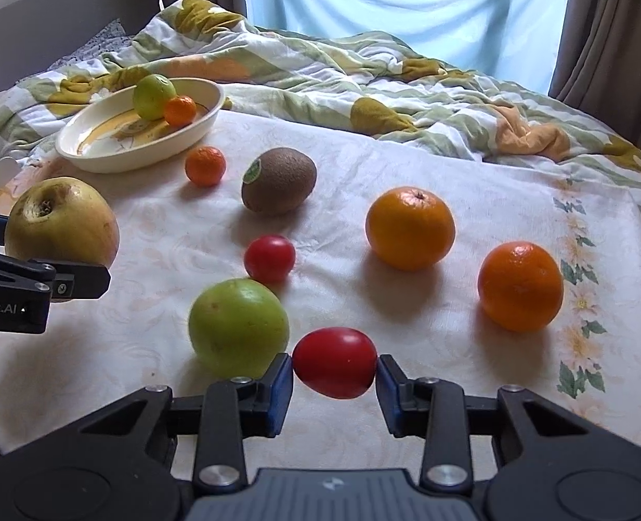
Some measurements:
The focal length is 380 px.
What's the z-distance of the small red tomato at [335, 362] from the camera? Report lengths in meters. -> about 0.131 meters
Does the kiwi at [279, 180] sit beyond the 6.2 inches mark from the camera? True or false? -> true
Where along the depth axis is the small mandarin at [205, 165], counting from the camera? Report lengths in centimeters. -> about 30.2 centimeters
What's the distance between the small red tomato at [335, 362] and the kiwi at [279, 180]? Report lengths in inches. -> about 6.6 inches
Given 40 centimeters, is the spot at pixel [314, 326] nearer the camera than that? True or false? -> true
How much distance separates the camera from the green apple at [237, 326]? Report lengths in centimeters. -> about 17.3 centimeters
